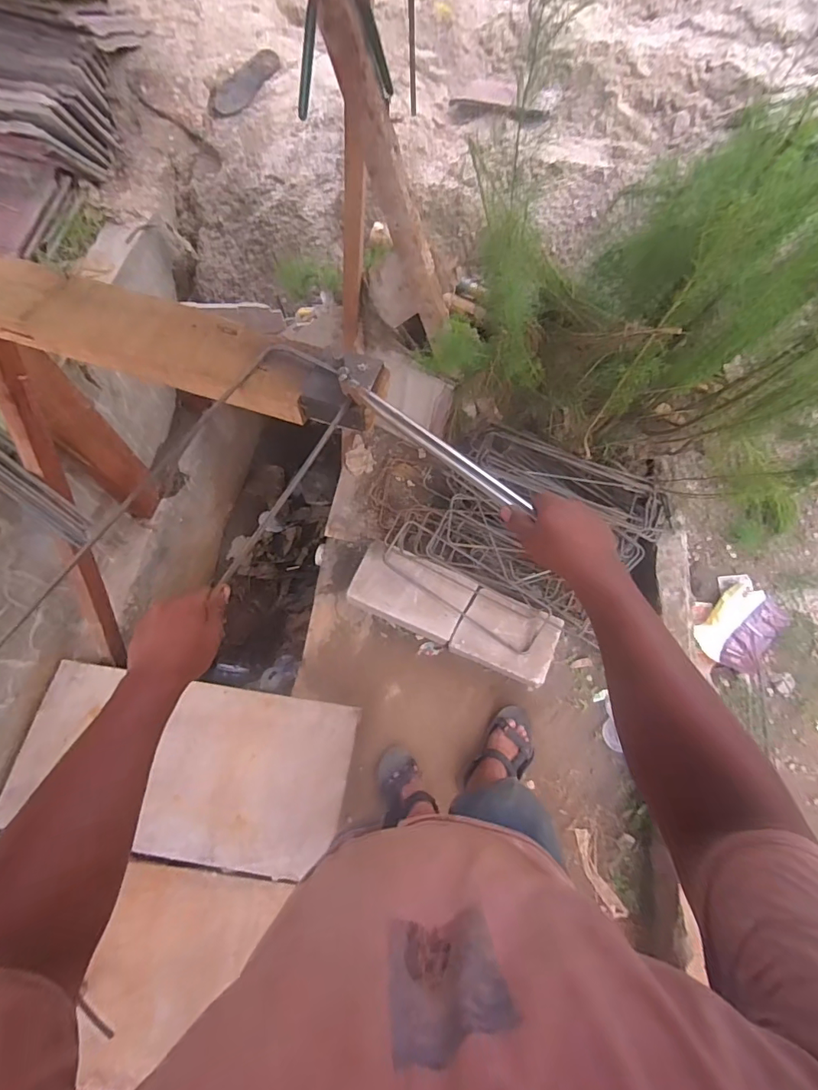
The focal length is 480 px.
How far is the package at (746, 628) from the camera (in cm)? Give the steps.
Edges: (768, 594), (714, 663)
True span ≈ 25.9 cm
Span in pixels = √((768 - 714)² + (663 - 594)²) = 88 px
Depth = focal length × true span / span in pixels = 480 × 25.9 / 88 = 141.3 cm
